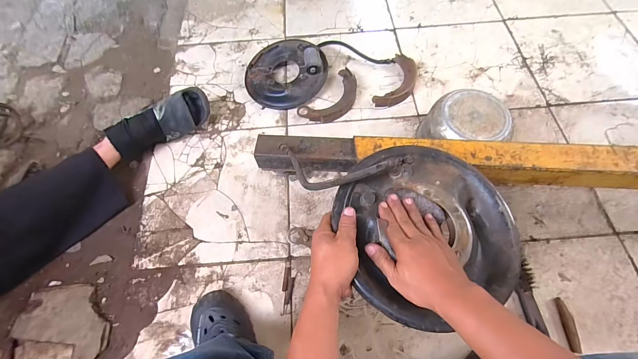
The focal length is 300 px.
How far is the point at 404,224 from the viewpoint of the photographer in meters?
0.420

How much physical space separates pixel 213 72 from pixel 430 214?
88.6 cm

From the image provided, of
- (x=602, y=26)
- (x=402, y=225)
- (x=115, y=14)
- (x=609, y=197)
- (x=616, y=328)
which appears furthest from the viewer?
(x=115, y=14)

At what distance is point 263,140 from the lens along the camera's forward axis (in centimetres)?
68.8

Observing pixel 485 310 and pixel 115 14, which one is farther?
pixel 115 14

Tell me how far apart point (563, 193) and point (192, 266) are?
3.190ft

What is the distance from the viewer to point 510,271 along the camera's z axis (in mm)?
414

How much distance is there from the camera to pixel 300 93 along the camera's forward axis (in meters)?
0.911

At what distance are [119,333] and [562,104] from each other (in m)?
1.343

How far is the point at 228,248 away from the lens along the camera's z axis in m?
0.751

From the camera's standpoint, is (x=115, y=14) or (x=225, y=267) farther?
(x=115, y=14)

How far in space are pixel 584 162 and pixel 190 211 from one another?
0.931 meters

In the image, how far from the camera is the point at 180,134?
0.871 metres

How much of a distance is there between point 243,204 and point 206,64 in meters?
0.556

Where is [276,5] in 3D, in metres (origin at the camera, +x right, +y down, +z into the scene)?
(-0.163, -0.671, 1.154)

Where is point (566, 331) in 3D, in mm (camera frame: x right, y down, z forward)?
(527, 323, 637)

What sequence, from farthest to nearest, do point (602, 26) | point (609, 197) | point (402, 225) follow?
point (602, 26) → point (609, 197) → point (402, 225)

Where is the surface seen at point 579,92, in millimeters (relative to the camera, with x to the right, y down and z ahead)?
(804, -268, 924)

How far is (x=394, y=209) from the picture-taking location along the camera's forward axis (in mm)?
437

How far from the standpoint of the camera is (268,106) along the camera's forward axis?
3.090 feet

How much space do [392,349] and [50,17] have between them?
5.370 feet

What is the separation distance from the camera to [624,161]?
633 millimetres
